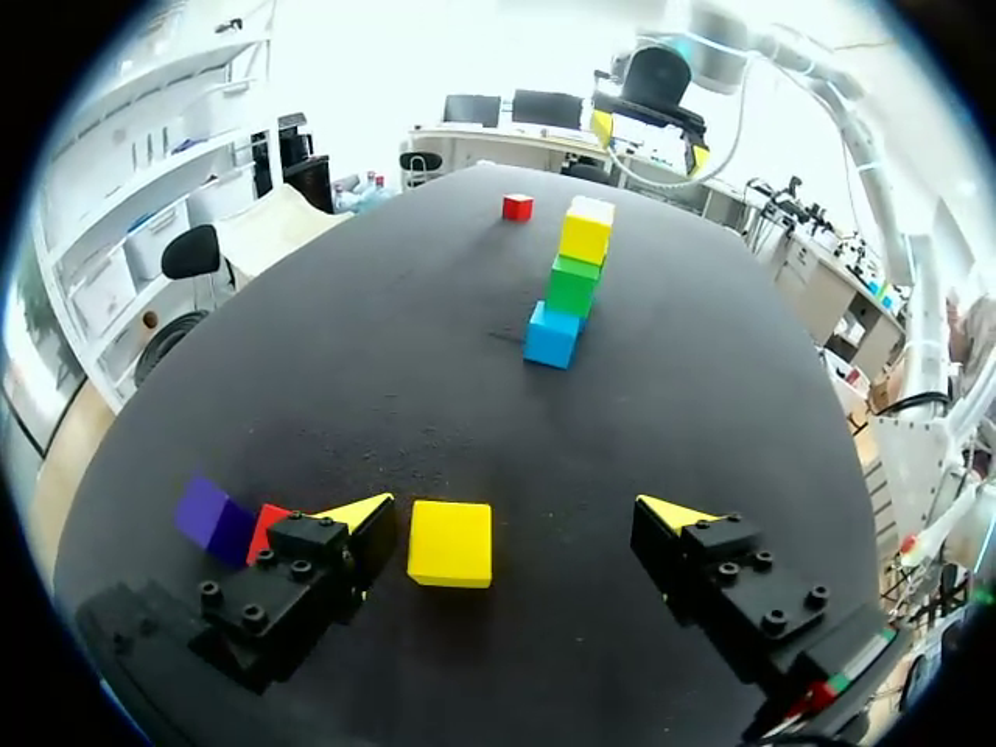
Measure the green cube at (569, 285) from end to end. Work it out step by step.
Actual size ≈ 2.9 cm
Opposite edges: (550, 280), (593, 293)
Size in pixels = sqrt((593 - 550)^2 + (293 - 280)^2) = 45 px
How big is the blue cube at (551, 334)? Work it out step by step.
Actual size ≈ 3.6 cm
Opposite edges: (542, 363), (559, 312)
Size in pixels = sqrt((559 - 542)^2 + (363 - 312)^2) = 54 px
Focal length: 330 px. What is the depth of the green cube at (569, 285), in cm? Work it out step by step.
Distance from the camera = focal length * actual size / size in pixels = 330 * 2.9 / 45 = 21.3 cm
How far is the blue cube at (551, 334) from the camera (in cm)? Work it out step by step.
Distance from the camera = focal length * actual size / size in pixels = 330 * 3.6 / 54 = 22.0 cm
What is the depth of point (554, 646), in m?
0.11
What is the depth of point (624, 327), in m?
0.27
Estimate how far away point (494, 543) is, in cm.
13.9
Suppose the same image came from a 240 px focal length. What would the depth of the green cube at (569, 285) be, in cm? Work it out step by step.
Distance from the camera = focal length * actual size / size in pixels = 240 * 2.9 / 45 = 15.5 cm
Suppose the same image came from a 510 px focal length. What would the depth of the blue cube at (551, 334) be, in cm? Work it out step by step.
Distance from the camera = focal length * actual size / size in pixels = 510 * 3.6 / 54 = 34.0 cm
